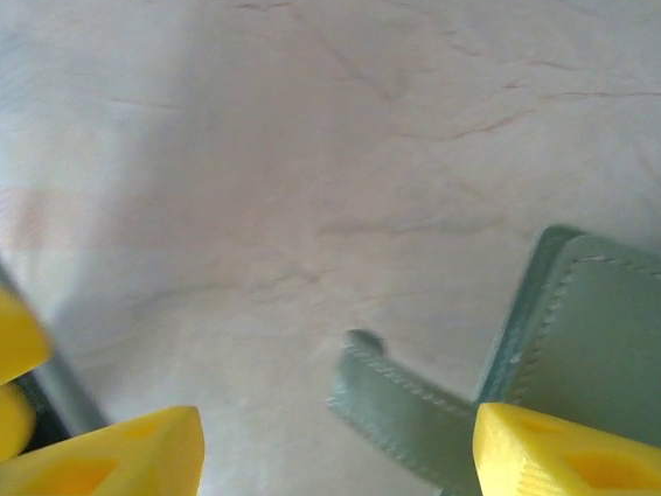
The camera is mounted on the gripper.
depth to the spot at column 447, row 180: 0.137 m
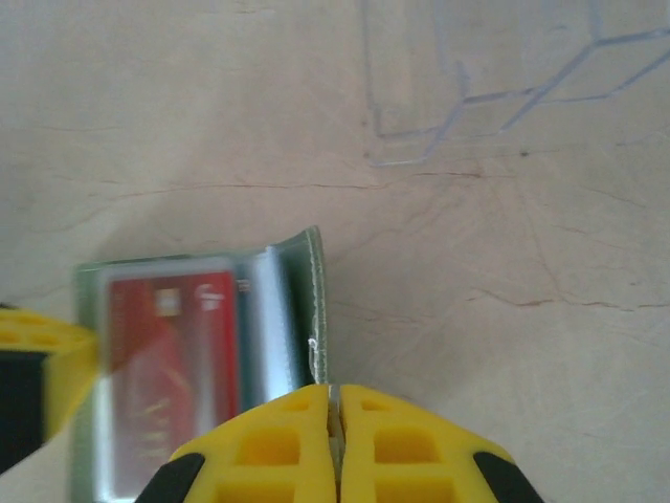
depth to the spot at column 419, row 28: 0.172 m
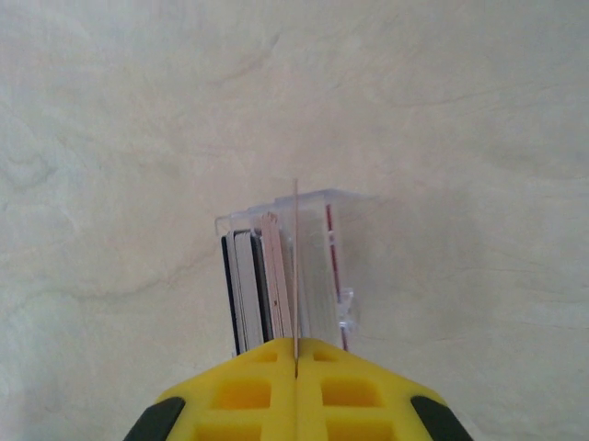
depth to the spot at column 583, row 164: 0.185 m
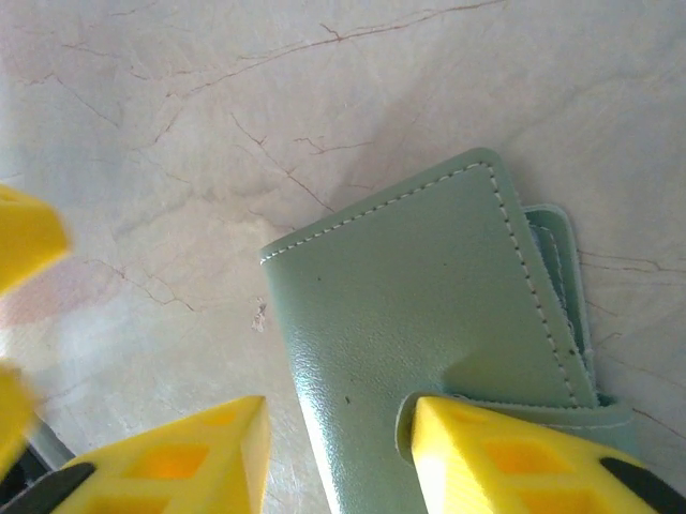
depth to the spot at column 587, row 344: 0.088 m
